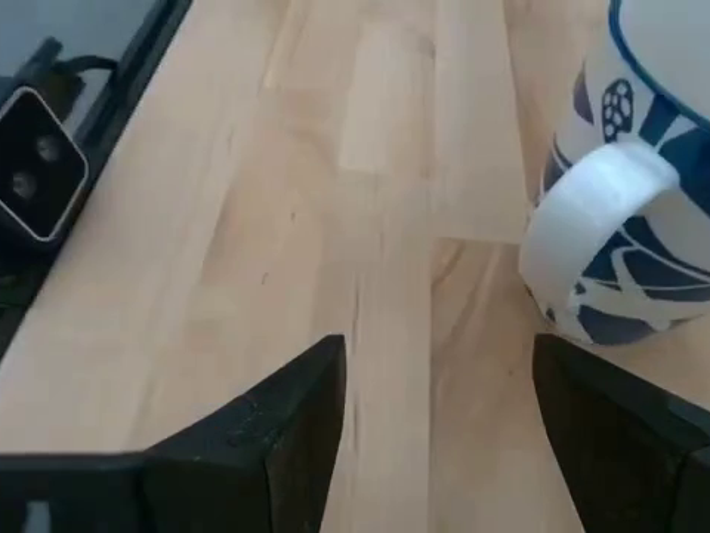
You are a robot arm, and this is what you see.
Assuming x increases rightward, does the pale handle at x=605, y=190 have a larger x-coordinate than the image's centre pixel?
=> yes
In a 1x2 grid whose cells are indexed by increasing x, which cell contains the pale handle at x=605, y=190, column 0 or column 1?
=> column 1
